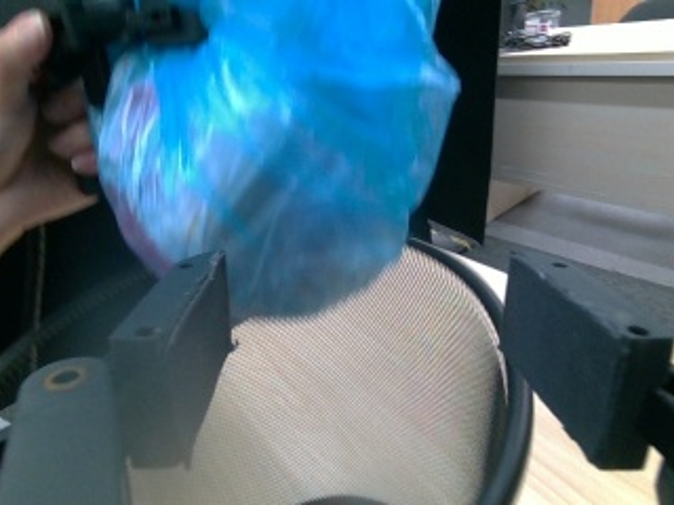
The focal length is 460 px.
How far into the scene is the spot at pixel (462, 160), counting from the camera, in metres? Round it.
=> 1.57 metres.
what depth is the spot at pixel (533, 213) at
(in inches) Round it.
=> 82 inches.
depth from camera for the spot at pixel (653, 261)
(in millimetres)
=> 1640 millimetres.
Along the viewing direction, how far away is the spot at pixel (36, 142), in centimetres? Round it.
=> 25 centimetres.
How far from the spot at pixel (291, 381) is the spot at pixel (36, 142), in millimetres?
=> 386 millimetres.
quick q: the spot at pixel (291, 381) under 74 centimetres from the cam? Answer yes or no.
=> Yes.
